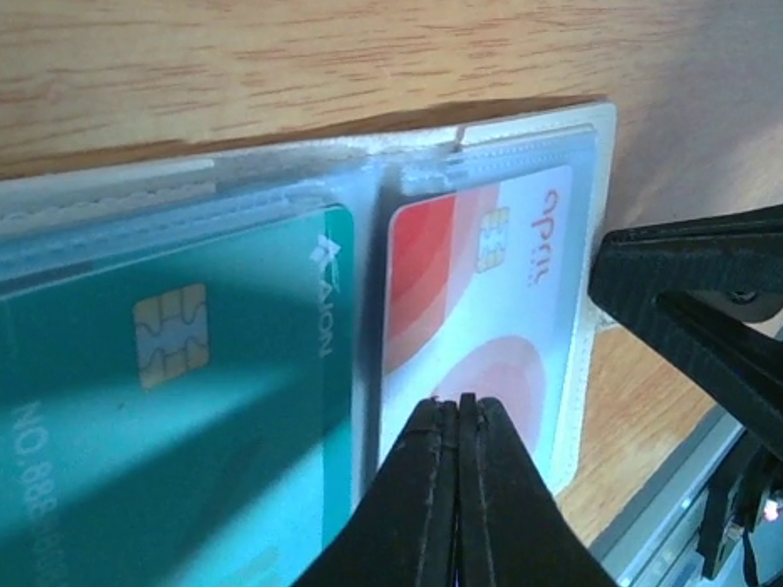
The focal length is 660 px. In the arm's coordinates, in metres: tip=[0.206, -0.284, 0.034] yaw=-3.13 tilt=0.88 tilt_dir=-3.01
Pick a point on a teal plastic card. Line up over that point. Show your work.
Teal plastic card: at (136, 440)
Where the gripper would land: (376, 386)
Offset right in the picture ≈ -0.037 m
Offset up in the picture ≈ 0.013 m, after correcting for the viewing angle (in raw pixels, the point is below the landing spot)
Picture right, in the arm's axes = (cos(yaw), sin(yaw)) = (cos(-3.13), sin(-3.13)) = (-1.000, -0.012)
Picture up, in the arm's axes = (-sin(yaw), cos(yaw)) = (0.012, -1.000)
Move = offset right × picture right + offset up × picture up = -0.037 × (-1.000, -0.012) + 0.013 × (0.012, -1.000) = (0.037, -0.013) m
Target = tip + move = (0.206, -0.284) + (0.037, -0.013) = (0.243, -0.297) m
Distance to move = √(0.037² + (-0.013)²) = 0.039 m
Already lined up (within 0.02 m)? 0.039 ≥ 0.02, so no
